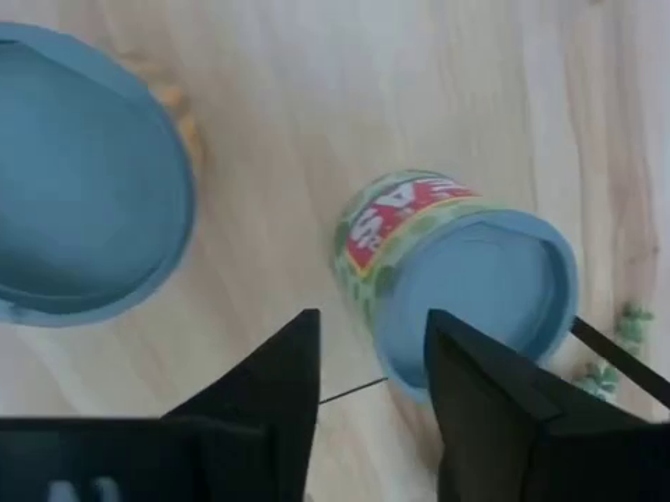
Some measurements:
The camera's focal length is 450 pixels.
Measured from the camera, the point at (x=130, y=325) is 0.172 m away.
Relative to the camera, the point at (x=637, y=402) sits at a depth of 0.326 m.
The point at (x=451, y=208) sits 0.142 m from the camera.
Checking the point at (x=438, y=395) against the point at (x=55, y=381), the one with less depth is the point at (x=438, y=395).
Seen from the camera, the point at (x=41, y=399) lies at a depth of 0.224 m.
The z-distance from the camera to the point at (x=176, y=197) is 0.105 m.
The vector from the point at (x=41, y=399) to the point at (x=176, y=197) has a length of 0.184 m.
